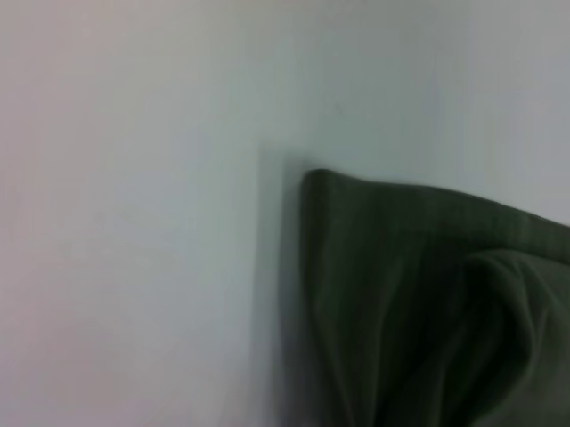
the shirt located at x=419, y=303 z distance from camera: 23 centimeters.
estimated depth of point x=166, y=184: 17 centimeters.
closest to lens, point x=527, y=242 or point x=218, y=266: Point x=218, y=266.
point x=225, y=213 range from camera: 18 centimeters.
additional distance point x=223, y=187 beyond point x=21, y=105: 3 centimeters.
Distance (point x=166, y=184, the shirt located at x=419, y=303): 12 centimeters.
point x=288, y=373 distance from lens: 19 centimeters.
